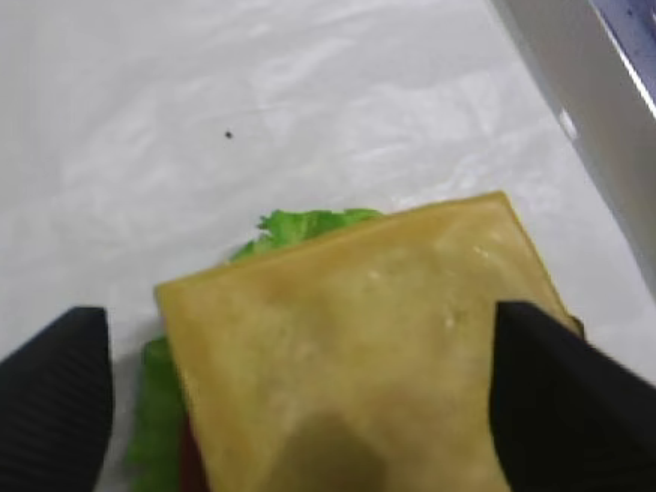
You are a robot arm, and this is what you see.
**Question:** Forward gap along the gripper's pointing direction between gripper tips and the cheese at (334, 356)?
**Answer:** 0.9 in

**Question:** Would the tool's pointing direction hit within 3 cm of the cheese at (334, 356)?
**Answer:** Yes

